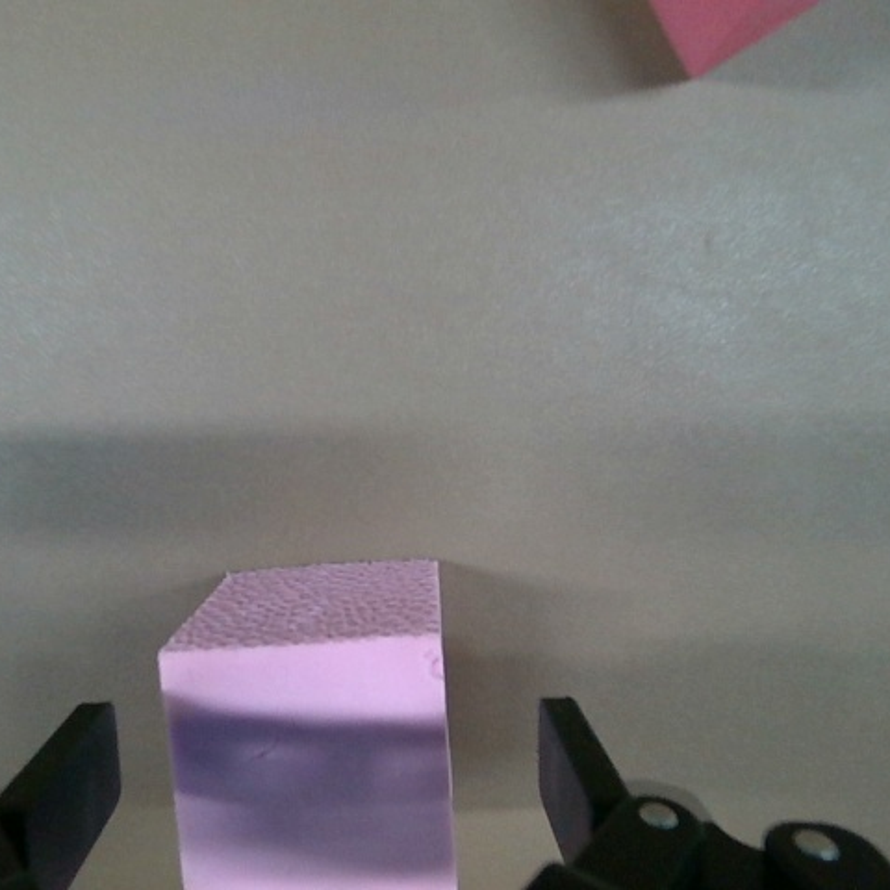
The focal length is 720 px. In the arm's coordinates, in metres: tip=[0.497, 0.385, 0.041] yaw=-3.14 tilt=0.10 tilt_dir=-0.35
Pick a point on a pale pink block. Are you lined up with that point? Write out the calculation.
Pale pink block: pixel (308, 688)
Where the gripper would land: (329, 709)
Error right in the picture ≈ 0.000 m
Error up in the picture ≈ 0.015 m
Picture right, in the arm's axes = (cos(yaw), sin(yaw)) = (cos(-3.14), sin(-3.14)) = (-1.000, -0.002)
Picture up, in the arm's axes = (-sin(yaw), cos(yaw)) = (0.002, -1.000)
Move = error right × picture right + error up × picture up = 0.000 × (-1.000, -0.002) + 0.015 × (0.002, -1.000) = (0.000, -0.015) m
New position = tip + move = (0.497, 0.385) + (0.000, -0.015) = (0.497, 0.370) m
Length of the move = √(0.000² + (-0.015)²) = 0.015 m
Lined up (within 0.02 m)? 0.015 < 0.02, so yes
